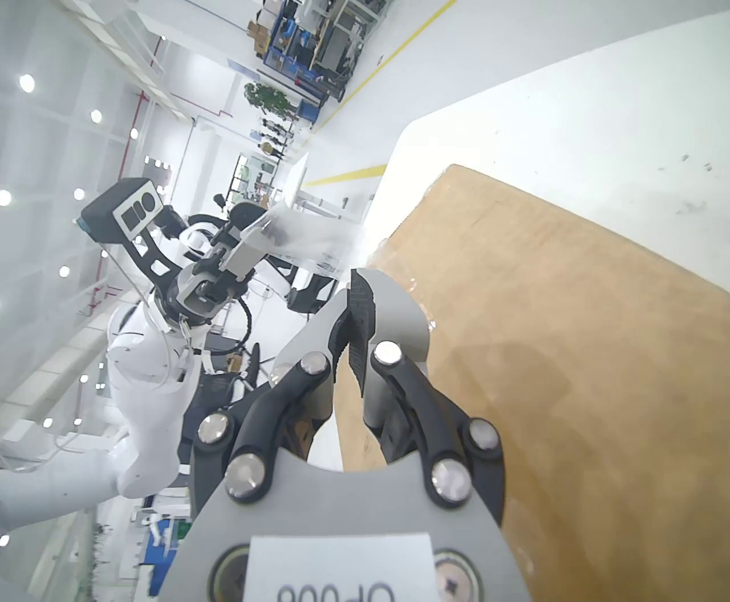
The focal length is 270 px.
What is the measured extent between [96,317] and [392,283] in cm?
790.7

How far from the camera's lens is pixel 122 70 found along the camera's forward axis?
15.219 feet

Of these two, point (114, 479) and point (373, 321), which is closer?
point (373, 321)

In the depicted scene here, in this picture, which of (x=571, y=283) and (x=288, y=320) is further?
(x=288, y=320)

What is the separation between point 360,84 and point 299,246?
447.8 centimetres

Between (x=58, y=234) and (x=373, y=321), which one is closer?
(x=373, y=321)

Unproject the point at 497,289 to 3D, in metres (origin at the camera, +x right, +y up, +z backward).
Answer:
(0.071, 0.001, -0.137)

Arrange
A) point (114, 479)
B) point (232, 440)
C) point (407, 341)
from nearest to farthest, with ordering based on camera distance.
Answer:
point (232, 440), point (407, 341), point (114, 479)

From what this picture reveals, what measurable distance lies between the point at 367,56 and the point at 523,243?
5.039 m

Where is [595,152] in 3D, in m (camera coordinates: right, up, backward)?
(0.248, 0.145, -0.261)

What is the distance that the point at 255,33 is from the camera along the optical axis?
172.93 inches

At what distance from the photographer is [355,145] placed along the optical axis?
3.078 m

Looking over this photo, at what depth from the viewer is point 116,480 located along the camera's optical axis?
42.1 cm

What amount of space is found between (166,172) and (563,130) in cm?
805.4

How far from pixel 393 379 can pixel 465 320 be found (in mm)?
87

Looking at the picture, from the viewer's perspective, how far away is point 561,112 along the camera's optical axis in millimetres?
305

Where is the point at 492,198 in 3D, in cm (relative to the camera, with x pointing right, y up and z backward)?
(7.9, 5.5, -15.5)

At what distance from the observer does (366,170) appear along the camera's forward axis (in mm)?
2573

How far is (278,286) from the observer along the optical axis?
2.239 metres

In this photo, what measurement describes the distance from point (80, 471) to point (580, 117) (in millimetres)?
857

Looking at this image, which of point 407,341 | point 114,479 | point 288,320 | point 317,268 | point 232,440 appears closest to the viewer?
point 232,440

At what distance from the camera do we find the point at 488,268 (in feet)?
0.473

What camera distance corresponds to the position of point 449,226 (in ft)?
0.597
